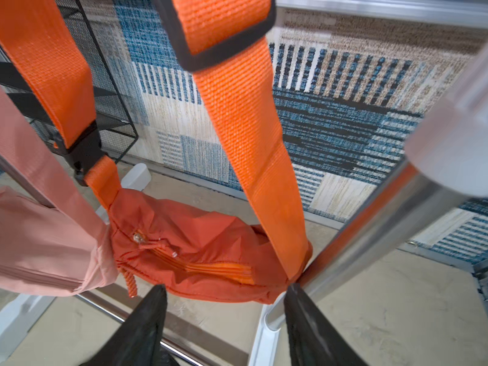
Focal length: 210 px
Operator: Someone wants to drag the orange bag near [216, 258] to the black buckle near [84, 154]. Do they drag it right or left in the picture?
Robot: left
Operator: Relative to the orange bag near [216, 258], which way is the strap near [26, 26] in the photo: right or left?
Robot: left
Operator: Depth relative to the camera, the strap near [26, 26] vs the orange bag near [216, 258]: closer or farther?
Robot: closer
